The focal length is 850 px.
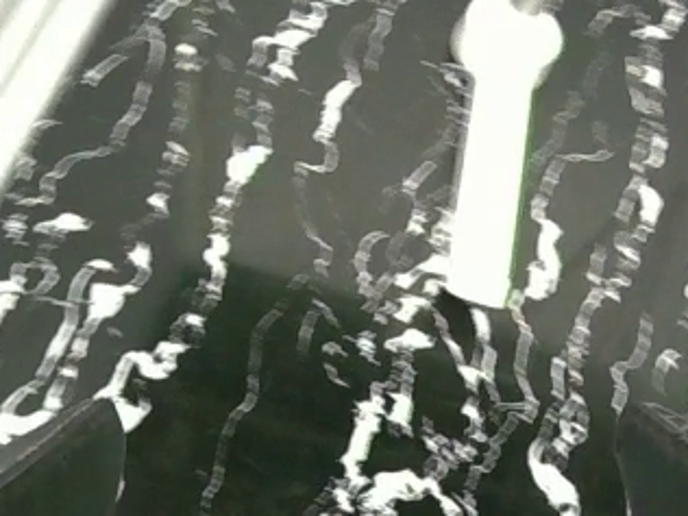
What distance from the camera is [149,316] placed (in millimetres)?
433

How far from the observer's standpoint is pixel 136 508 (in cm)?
38.9

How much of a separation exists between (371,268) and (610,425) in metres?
0.153

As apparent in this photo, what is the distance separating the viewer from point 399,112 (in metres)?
0.514

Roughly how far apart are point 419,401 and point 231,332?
0.334ft

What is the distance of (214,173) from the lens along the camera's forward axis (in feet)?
1.566

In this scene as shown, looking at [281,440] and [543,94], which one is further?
[543,94]

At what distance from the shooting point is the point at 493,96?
50.1 centimetres

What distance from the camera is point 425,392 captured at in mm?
433

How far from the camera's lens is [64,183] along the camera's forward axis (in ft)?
1.515

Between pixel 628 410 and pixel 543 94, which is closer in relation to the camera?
pixel 628 410

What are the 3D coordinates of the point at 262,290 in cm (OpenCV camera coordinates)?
(-4.2, 1.8, 44.8)

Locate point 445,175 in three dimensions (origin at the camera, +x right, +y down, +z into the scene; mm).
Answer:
(59, -48, 497)

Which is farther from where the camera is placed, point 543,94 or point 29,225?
point 543,94

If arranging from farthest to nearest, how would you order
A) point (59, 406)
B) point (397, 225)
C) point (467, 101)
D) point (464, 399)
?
point (467, 101) > point (397, 225) > point (464, 399) > point (59, 406)

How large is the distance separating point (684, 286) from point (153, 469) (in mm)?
312

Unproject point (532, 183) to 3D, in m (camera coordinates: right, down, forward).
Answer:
(0.112, -0.043, 0.503)

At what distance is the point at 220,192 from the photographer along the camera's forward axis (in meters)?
0.472

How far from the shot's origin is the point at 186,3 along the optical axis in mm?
529

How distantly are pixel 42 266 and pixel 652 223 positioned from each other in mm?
344

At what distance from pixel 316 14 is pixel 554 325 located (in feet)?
0.798

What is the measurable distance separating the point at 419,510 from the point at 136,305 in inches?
6.87

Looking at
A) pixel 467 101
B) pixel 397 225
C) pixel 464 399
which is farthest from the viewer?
pixel 467 101
